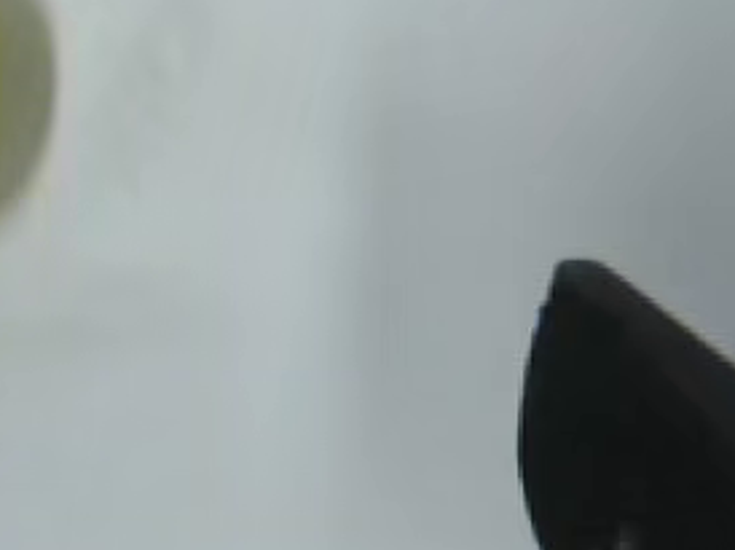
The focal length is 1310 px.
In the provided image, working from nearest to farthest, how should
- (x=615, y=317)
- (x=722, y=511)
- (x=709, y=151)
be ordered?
(x=722, y=511), (x=615, y=317), (x=709, y=151)

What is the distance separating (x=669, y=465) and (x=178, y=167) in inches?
8.79

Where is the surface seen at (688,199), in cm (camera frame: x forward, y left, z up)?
(31.0, -7.1, 1.8)

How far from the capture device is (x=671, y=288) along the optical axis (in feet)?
1.030

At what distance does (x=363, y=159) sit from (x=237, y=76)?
0.116 feet

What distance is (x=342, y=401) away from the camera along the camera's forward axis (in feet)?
1.047

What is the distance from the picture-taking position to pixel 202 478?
1.060 ft

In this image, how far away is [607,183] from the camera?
0.309 meters

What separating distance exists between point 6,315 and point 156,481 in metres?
0.054

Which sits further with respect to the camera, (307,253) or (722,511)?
(307,253)

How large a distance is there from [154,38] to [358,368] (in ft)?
0.300

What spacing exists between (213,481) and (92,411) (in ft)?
0.110

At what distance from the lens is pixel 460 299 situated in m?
0.314

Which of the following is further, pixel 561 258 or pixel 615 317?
pixel 561 258

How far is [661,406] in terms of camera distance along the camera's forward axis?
98 mm

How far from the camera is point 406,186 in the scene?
1.013 feet

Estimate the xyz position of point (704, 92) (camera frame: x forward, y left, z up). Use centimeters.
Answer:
(30.5, -7.5, 4.1)

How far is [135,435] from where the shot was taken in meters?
0.321

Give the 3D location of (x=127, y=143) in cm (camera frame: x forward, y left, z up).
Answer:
(30.6, 5.6, 3.1)

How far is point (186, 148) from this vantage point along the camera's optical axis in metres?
0.307

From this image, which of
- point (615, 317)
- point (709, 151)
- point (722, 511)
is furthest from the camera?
point (709, 151)

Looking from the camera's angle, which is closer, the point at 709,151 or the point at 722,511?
the point at 722,511

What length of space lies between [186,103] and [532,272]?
89 mm
